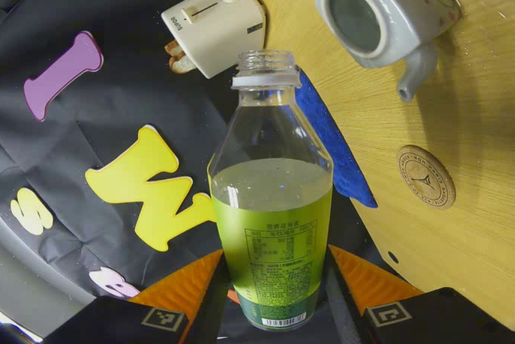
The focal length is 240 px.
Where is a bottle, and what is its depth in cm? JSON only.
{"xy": [270, 164], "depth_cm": 9.1}
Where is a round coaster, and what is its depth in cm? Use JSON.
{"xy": [423, 171], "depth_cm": 25.7}
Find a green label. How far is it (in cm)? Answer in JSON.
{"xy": [273, 241], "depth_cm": 8.9}
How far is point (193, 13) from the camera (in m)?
0.27
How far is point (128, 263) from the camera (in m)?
0.57
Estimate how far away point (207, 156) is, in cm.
51.7
